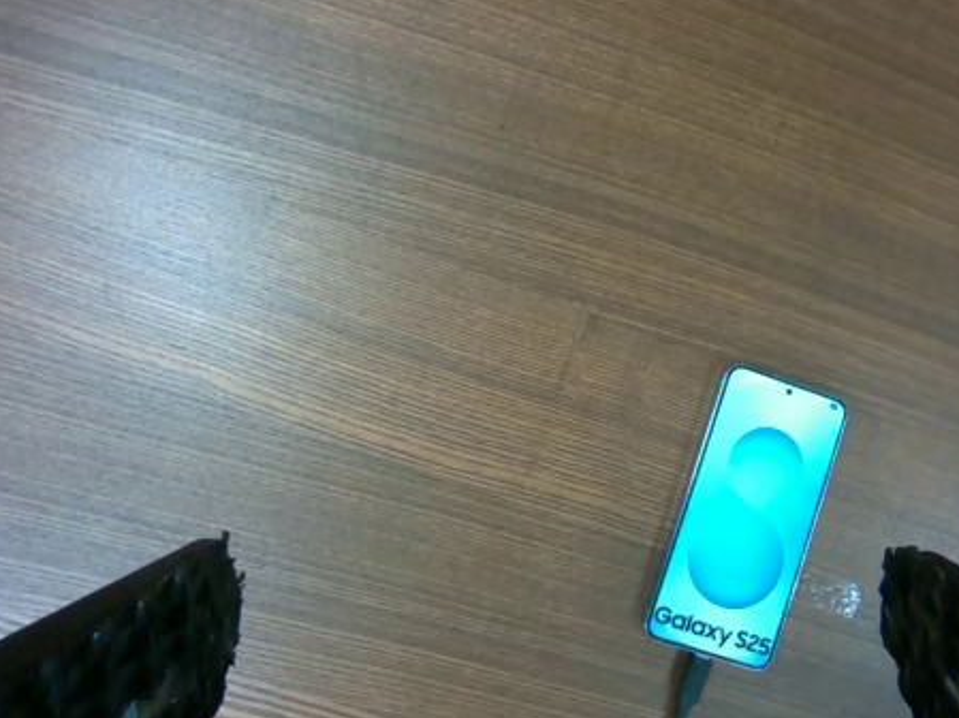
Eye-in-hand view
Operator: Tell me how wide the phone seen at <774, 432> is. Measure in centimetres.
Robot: ~6.9 centimeters
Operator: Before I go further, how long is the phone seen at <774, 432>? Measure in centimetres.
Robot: ~14.6 centimeters
